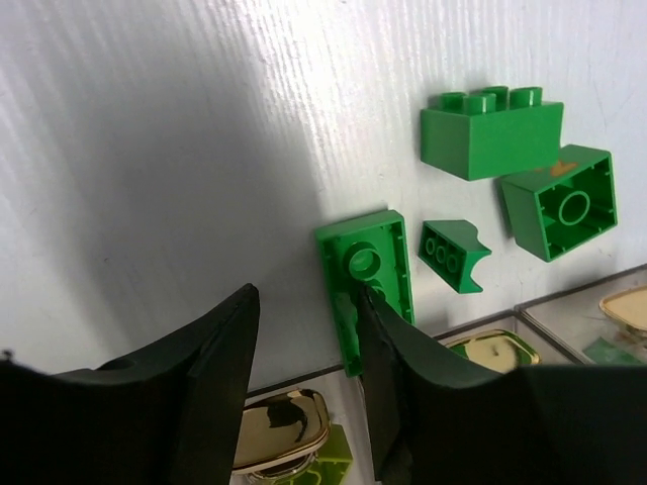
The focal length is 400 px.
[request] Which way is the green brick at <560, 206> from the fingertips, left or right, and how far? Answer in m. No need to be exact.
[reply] right 0.09
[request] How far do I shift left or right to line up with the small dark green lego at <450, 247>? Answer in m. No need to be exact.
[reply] right 0.05
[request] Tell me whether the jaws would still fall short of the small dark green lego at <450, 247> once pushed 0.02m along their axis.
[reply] No
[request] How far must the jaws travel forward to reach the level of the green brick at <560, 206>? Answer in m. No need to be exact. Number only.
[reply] 0.02
